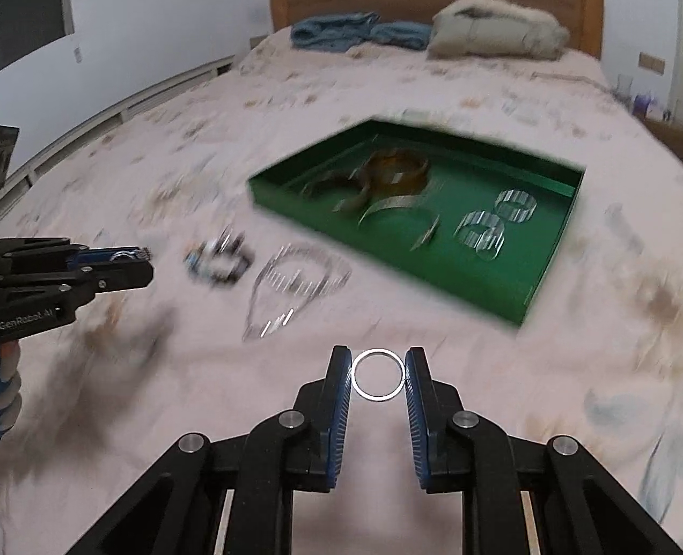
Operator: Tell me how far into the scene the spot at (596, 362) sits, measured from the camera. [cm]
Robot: 15.5 cm
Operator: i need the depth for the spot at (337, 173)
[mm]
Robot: 354 mm
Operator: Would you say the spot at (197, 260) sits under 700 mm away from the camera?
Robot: yes
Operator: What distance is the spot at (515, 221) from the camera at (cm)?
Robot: 27.0 cm
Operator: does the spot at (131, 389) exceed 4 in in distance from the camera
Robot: yes
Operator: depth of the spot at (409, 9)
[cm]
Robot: 126.2 cm
